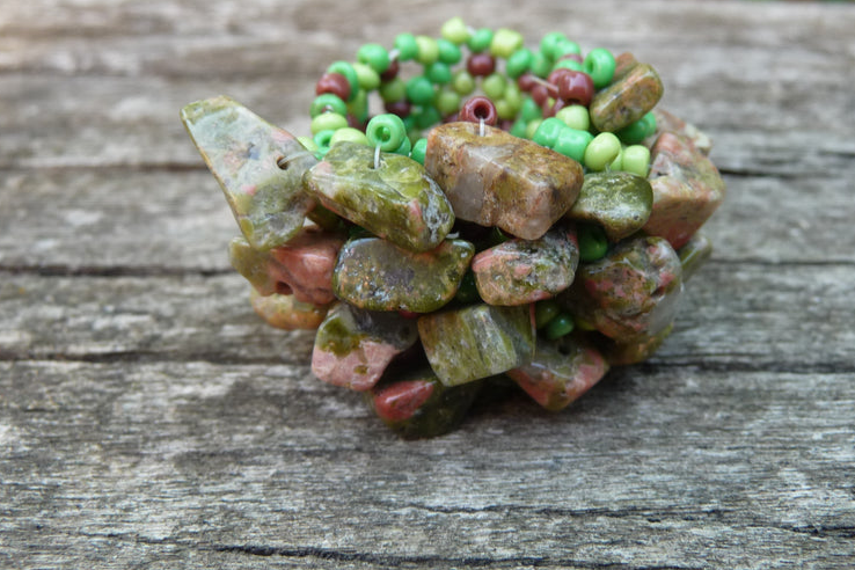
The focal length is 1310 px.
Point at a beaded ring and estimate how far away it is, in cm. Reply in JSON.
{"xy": [466, 216], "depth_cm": 8.3}
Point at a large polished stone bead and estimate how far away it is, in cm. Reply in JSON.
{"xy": [502, 178], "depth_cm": 8.0}
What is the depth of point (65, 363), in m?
0.10
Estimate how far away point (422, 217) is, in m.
0.08
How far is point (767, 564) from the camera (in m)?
0.08
